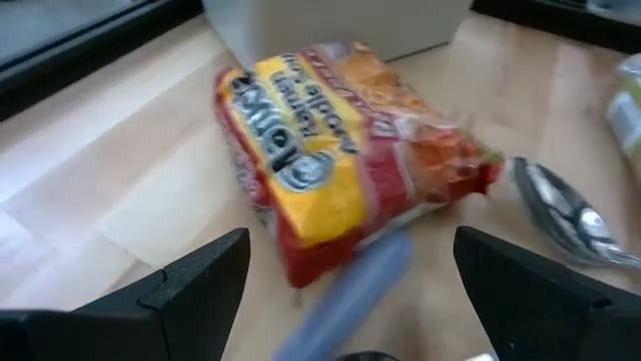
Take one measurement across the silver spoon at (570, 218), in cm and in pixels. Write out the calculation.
Physical size ≈ 2.4 cm
Opposite edges: (549, 238), (587, 203)
Size in pixels = sqrt((587 - 549)^2 + (238 - 203)^2) = 52 px
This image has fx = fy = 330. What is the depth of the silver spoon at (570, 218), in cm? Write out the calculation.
Depth = focal length * physical size / size in pixels = 330 * 2.4 / 52 = 15.2 cm
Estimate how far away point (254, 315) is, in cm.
12.4
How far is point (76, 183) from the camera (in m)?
0.16
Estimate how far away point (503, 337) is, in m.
0.08
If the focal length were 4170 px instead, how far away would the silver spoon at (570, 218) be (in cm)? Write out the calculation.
Depth = focal length * physical size / size in pixels = 4170 * 2.4 / 52 = 192.5 cm
